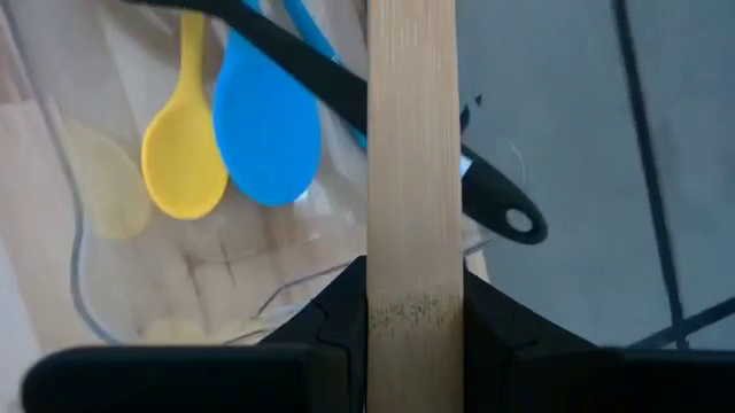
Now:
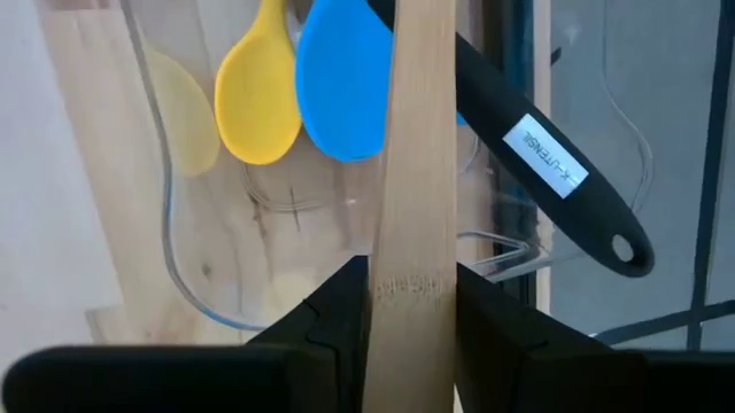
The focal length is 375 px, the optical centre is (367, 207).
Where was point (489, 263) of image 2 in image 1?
hidden
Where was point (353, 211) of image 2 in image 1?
[285, 257]
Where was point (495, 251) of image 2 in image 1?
hidden
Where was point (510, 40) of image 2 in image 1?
hidden
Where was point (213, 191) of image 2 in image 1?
[144, 250]
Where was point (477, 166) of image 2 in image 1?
hidden
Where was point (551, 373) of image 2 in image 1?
on the gripper
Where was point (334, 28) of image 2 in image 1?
[243, 92]
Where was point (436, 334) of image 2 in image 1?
moved
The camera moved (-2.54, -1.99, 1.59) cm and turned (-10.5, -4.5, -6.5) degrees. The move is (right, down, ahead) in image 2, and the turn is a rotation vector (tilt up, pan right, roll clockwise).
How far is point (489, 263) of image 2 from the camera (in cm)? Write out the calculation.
Match in image 1: hidden, so can't triangulate
Estimated depth ≈ 25.7 cm
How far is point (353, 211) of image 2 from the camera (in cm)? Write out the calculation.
Match in image 1: (285, 257)
Lens distortion: small
Without the rotation = (285, 257) rotated by (10.5, 4.5, 6.5) degrees = (315, 180)
Disparity in x = 315 − 353 = -38 px
Pixels from centre = 315 − 367 = -52 px
Depth = (focal length × move right − pixels from centre × move ahead) ÷ disparity = (375 × (-2.54) − (-52) × 1.59) ÷ (-38) = (-952.5 − (-82.68)) ÷ (-38) = -869.82 ÷ (-38) = 22.9 cm
